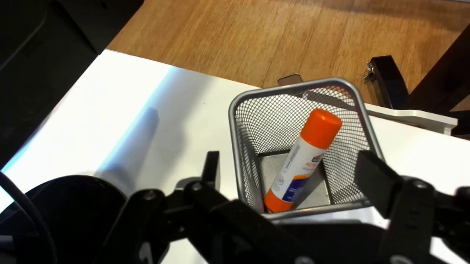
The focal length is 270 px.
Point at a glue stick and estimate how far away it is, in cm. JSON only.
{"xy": [322, 125], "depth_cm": 21.0}
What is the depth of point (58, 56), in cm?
21.1
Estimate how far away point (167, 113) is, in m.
0.341
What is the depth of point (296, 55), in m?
1.280
